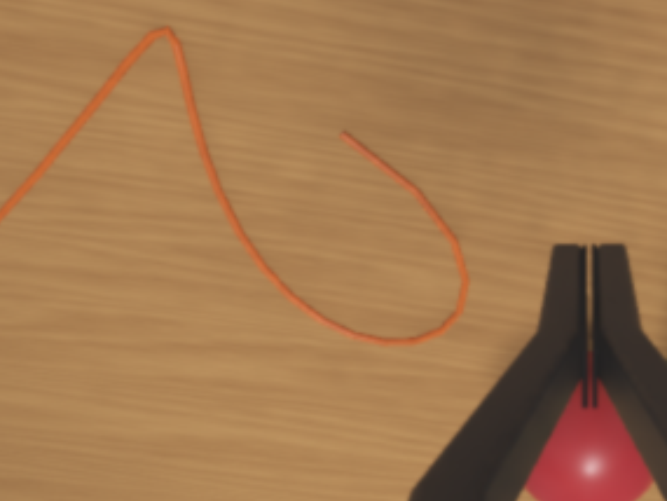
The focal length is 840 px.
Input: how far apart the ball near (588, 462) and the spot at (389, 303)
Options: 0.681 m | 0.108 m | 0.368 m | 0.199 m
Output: 0.108 m
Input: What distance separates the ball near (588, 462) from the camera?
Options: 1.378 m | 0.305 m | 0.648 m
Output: 0.305 m
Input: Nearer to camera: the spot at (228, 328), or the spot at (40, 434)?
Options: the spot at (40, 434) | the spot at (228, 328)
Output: the spot at (228, 328)
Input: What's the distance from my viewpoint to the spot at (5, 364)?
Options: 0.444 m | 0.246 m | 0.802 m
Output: 0.444 m
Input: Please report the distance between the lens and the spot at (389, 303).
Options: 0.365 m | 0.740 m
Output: 0.365 m
